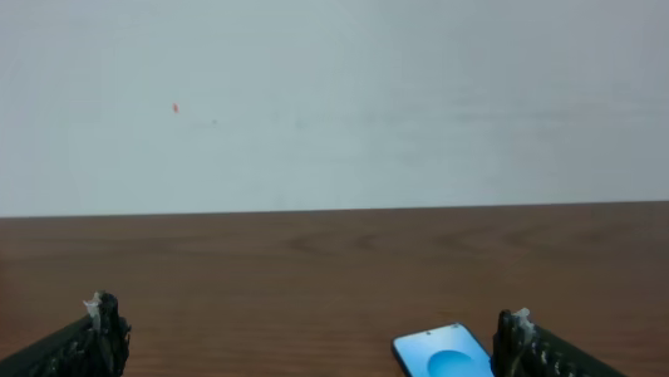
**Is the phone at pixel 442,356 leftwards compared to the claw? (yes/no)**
No

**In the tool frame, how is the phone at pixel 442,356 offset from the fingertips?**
Right 11.2cm, down 21.0cm, forward 18.5cm

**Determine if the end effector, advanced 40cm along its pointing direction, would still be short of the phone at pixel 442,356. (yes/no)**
No

